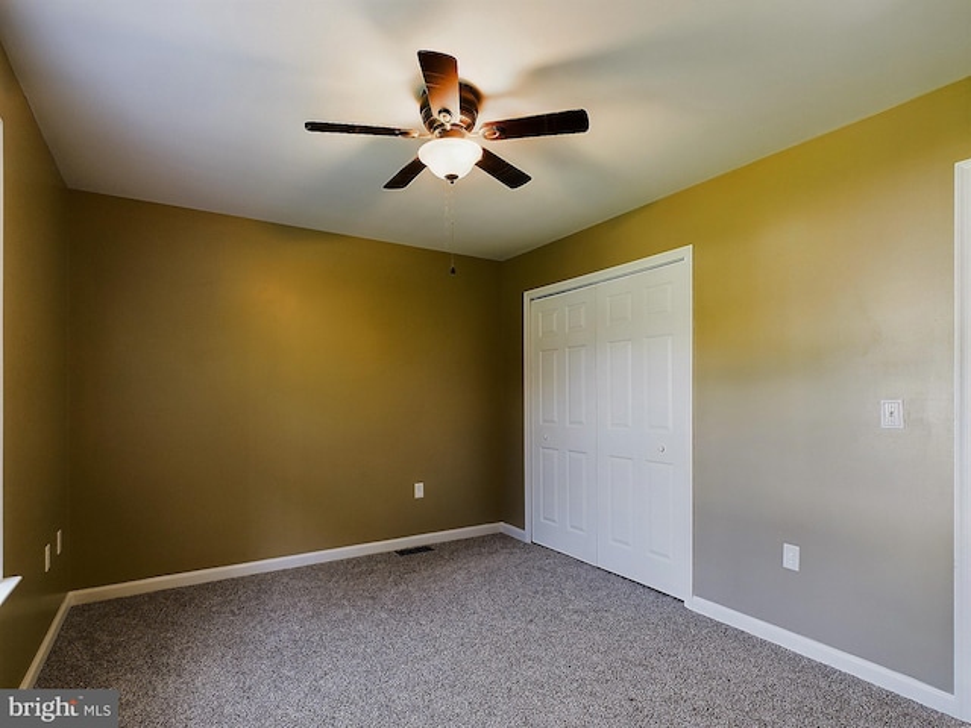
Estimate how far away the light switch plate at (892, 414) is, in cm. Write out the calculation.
Opposite edges: (892, 399), (892, 429)
Physical span ≈ 12.1 cm
Span in the image = 429 − 399 = 30 px
Focal length ≈ 540 px
Depth = focal length × physical span / span in the image = 540 × 12.1 / 30 = 217.8 cm
